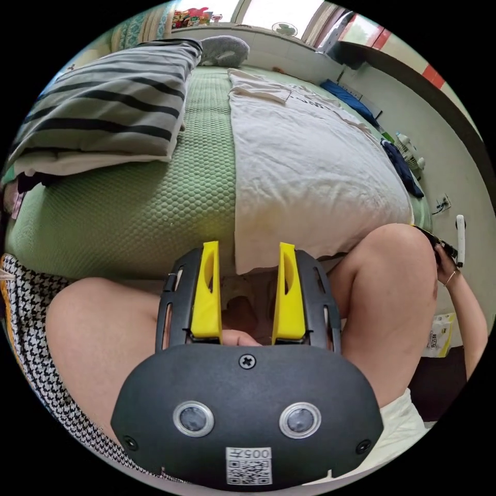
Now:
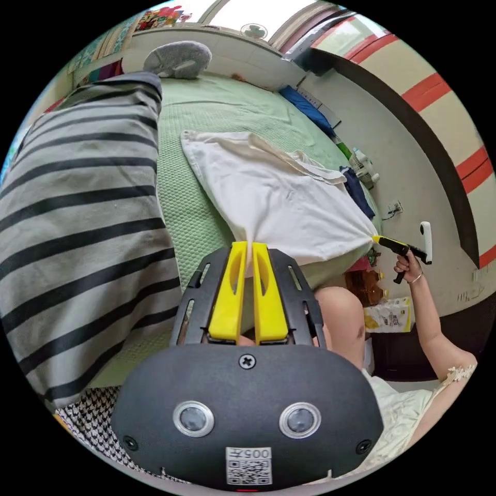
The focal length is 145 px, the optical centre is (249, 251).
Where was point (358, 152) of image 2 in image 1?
[401, 135]
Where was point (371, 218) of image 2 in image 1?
[420, 197]
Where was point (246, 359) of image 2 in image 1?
on the gripper
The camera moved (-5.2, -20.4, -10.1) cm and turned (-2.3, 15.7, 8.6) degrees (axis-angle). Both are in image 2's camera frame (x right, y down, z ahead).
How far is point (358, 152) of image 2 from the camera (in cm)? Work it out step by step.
Same point in image 1: (401, 135)
Lens distortion: too large to triangulate
Estimated depth ≈ 72.3 cm
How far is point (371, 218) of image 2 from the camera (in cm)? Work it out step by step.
Same point in image 1: (420, 197)
Lens distortion: too large to triangulate
Estimated depth ≈ 66.5 cm
